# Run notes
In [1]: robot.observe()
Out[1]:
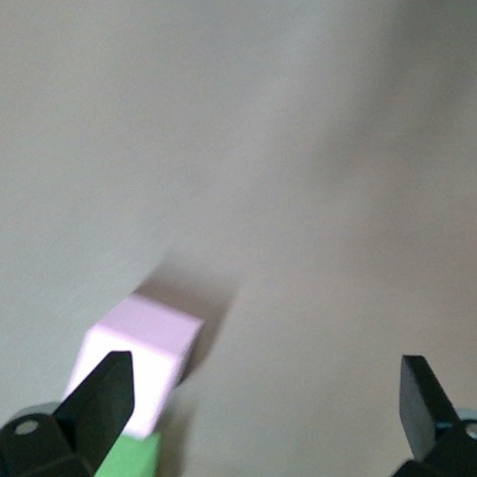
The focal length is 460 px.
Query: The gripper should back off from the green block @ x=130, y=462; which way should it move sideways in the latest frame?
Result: Right
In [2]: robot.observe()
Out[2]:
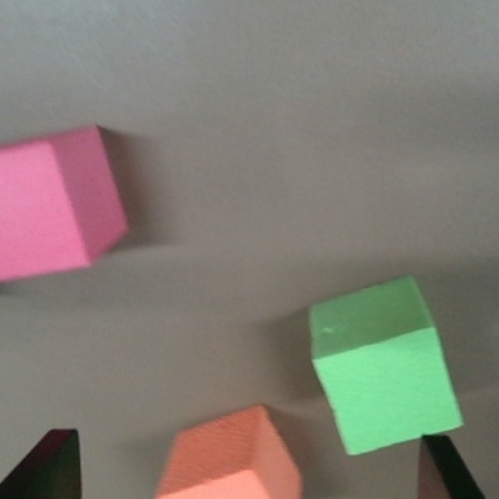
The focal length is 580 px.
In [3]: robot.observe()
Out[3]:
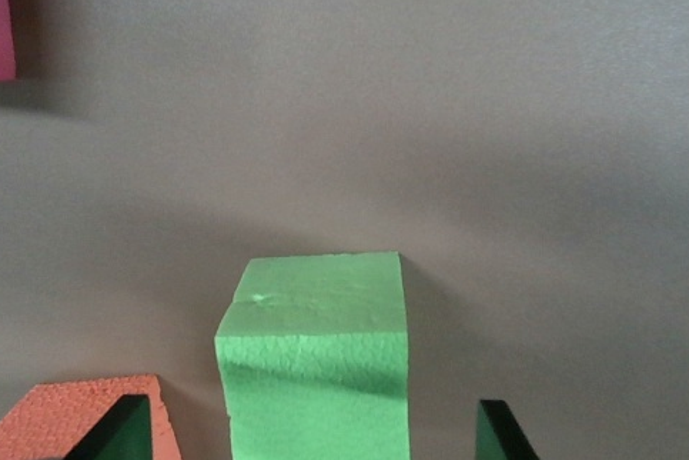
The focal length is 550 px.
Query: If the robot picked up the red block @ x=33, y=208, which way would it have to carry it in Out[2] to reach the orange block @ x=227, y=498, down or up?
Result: Down
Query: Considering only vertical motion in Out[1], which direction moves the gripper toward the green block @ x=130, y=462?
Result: Down
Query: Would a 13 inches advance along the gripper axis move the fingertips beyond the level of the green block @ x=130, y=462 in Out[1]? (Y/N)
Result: Y
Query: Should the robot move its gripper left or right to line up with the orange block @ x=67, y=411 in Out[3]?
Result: Left
